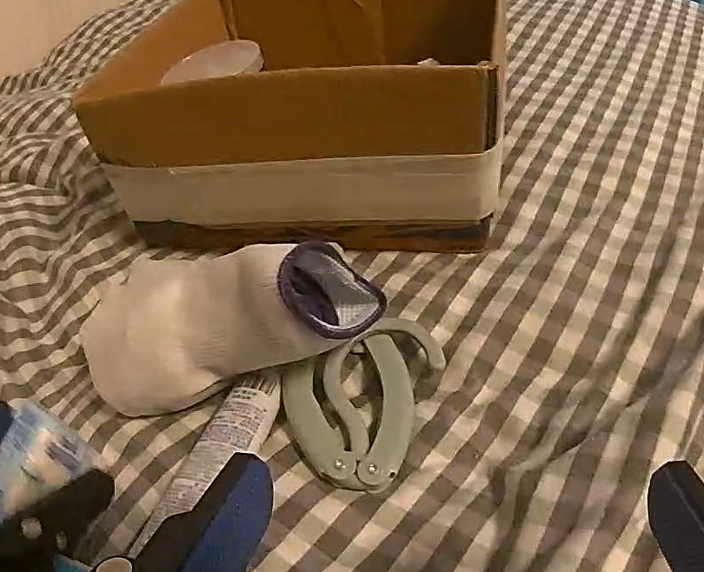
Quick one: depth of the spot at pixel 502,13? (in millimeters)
Approximately 236 mm.
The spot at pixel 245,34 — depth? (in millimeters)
I'd estimate 387 mm.
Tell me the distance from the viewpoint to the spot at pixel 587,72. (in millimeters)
Roughly 371 mm.
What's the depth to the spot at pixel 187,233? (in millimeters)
The camera is 305 mm from the spot at pixel 187,233.
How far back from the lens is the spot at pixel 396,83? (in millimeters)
Estimated at 208 mm.
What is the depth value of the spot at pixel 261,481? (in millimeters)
About 108 mm from the camera.
